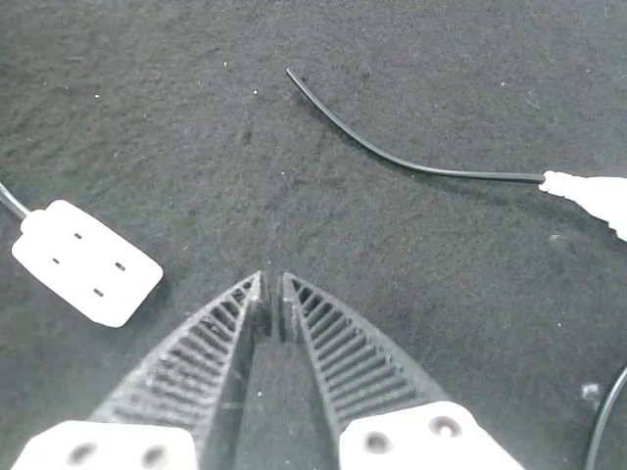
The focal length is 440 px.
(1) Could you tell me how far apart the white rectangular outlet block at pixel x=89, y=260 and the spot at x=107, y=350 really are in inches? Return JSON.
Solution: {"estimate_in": 1.4}
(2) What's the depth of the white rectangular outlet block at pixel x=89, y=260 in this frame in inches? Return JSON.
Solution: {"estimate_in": 6.5}
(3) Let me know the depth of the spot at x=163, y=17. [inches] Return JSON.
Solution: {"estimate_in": 8.9}
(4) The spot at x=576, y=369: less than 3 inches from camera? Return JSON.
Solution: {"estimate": false}
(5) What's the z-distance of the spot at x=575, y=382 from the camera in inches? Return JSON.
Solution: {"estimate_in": 6.7}
